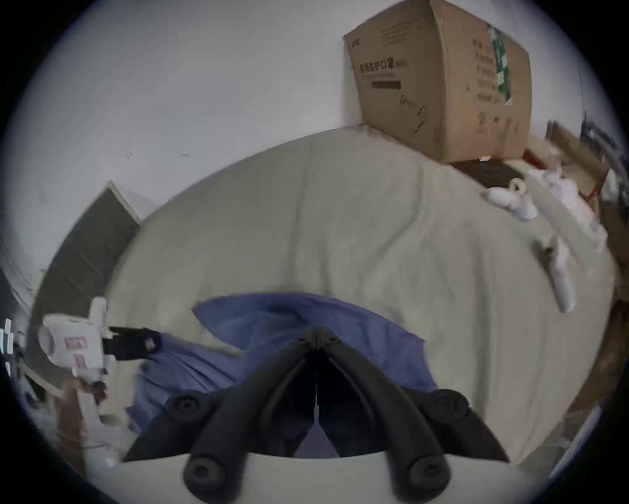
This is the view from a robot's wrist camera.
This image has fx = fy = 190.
Between the surface at [266, 286] and the surface at [417, 104], the more distant from the lens is the surface at [417, 104].
Between the surface at [364, 307] and the surface at [376, 261], the more distant from the lens is the surface at [376, 261].
Between the surface at [312, 296] and the surface at [423, 179], the more distant from the lens is the surface at [423, 179].
The surface at [423, 310] appears at a camera distance of 19.1 cm.
In the real scene, the surface at [266, 286] and the surface at [376, 261] are separated by 16.9 cm, point to point.
In the real scene, the surface at [312, 296] and the surface at [423, 179] are separated by 35.0 cm, point to point.
Taking depth into account, the surface at [423, 310] and the surface at [417, 104] are 54.0 cm apart.
